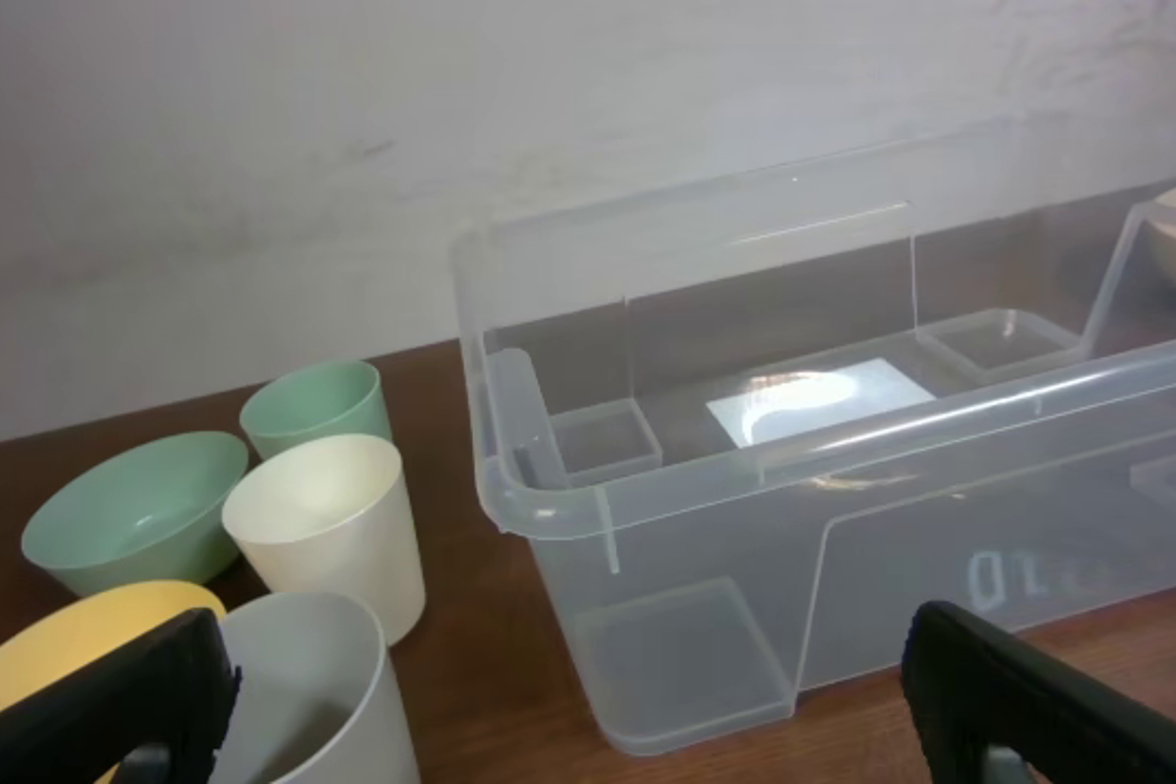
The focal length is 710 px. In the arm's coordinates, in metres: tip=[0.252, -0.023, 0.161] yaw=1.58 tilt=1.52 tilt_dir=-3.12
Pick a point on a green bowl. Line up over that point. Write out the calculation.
Green bowl: at (125, 530)
Where the gripper would land: below the picture
Error right in the picture ≈ -0.308 m
Error up in the picture ≈ 0.270 m
Picture right, in the arm's axes = (cos(yaw), sin(yaw)) = (cos(1.58), sin(1.58)) = (-0.009, 1.000)
Picture up, in the arm's axes = (-sin(yaw), cos(yaw)) = (-1.000, -0.009)
Move = error right · picture right + error up · picture up = -0.308 · (-0.009, 1.000) + 0.270 · (-1.000, -0.009) = (-0.267, -0.310) m
Target = tip + move = (0.252, -0.023) + (-0.267, -0.310) = (-0.015, -0.333) m
Length of the move = √((-0.267)² + (-0.310)²) = 0.409 m
Lined up before the move (within 0.02 m)? 0.409 ≥ 0.02, so no
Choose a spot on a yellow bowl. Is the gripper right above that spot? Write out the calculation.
Yellow bowl: at (105, 619)
Where the gripper would land: below the picture
Error right in the picture ≈ -0.235 m
Error up in the picture ≈ 0.158 m
Picture right, in the arm's axes = (cos(yaw), sin(yaw)) = (cos(1.58), sin(1.58)) = (-0.009, 1.000)
Picture up, in the arm's axes = (-sin(yaw), cos(yaw)) = (-1.000, -0.009)
Move = error right · picture right + error up · picture up = -0.235 · (-0.009, 1.000) + 0.158 · (-1.000, -0.009) = (-0.156, -0.236) m
Target = tip + move = (0.252, -0.023) + (-0.156, -0.236) = (0.096, -0.259) m
Length of the move = √((-0.156)² + (-0.236)²) = 0.283 m
Lined up (within 0.02 m)? 0.283 ≥ 0.02, so no
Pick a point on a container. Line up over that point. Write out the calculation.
Container: at (861, 393)
Where the gripper would land: below the picture
Error right in the picture ≈ 0.155 m
Error up in the picture ≈ 0.320 m
Picture right, in the arm's axes = (cos(yaw), sin(yaw)) = (cos(1.58), sin(1.58)) = (-0.009, 1.000)
Picture up, in the arm's axes = (-sin(yaw), cos(yaw)) = (-1.000, -0.009)
Move = error right · picture right + error up · picture up = 0.155 · (-0.009, 1.000) + 0.320 · (-1.000, -0.009) = (-0.321, 0.152) m
Target = tip + move = (0.252, -0.023) + (-0.321, 0.152) = (-0.069, 0.129) m
Length of the move = √((-0.321)² + 0.152²) = 0.355 m
Lined up before the move (within 0.02 m)? 0.355 ≥ 0.02, so no
